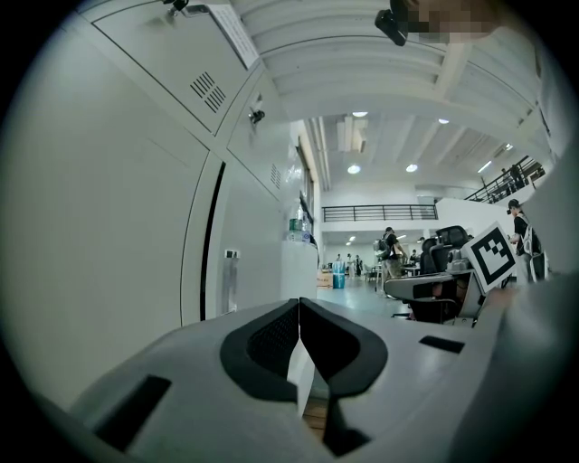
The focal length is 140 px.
Q1. Depth to the point at (249,219), please. (in inches) Use a full sentence.
A1. From the lens, the point at (249,219) is about 11.2 in away.

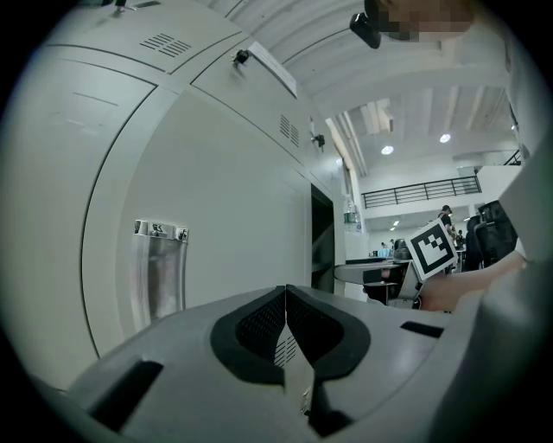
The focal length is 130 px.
Q2. Depth to the point at (367,167), please. (in inches) Use a full sentence.
A2. From the lens, the point at (367,167) is about 199.1 in away.

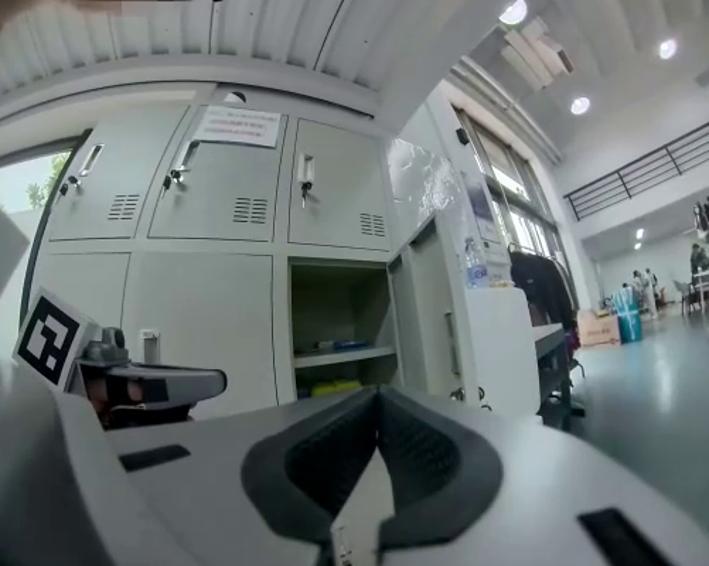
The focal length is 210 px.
Q3. Depth to the point at (449,242), please. (in inches) Use a full sentence.
A3. From the lens, the point at (449,242) is about 11.6 in away.

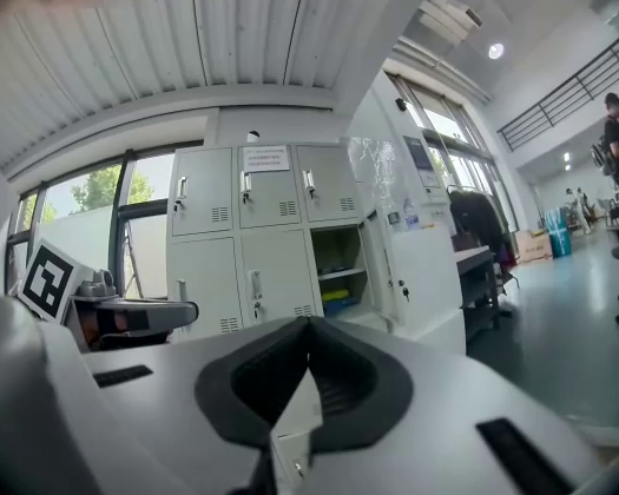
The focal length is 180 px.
Q4. Depth to the point at (448,185), please. (in inches) Use a full sentence.
A4. From the lens, the point at (448,185) is about 88.1 in away.

